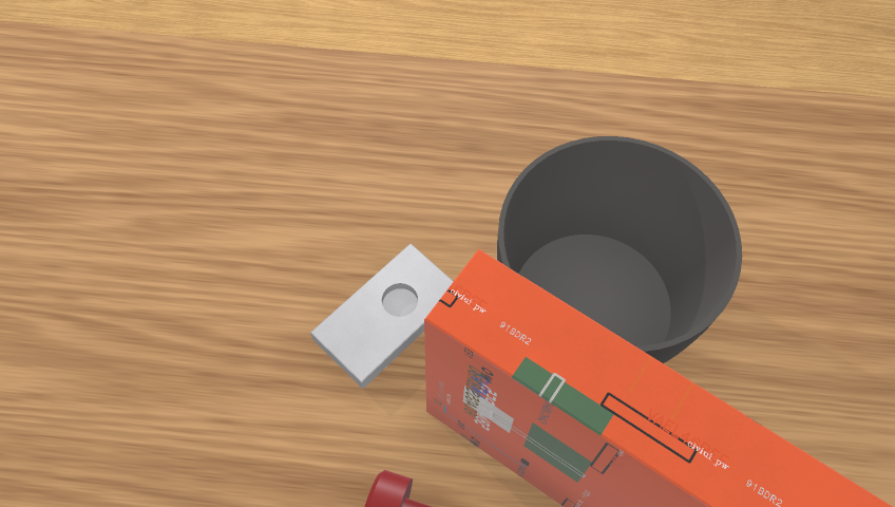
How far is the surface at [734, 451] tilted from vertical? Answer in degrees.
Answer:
90 degrees
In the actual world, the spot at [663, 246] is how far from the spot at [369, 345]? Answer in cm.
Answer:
17cm
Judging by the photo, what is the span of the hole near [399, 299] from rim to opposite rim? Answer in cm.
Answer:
2cm
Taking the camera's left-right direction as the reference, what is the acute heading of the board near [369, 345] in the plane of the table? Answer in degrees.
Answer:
46 degrees
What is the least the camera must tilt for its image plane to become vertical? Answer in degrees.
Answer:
63 degrees
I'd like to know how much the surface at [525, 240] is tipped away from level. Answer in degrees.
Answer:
79 degrees
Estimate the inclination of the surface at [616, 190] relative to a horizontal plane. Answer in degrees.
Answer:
82 degrees
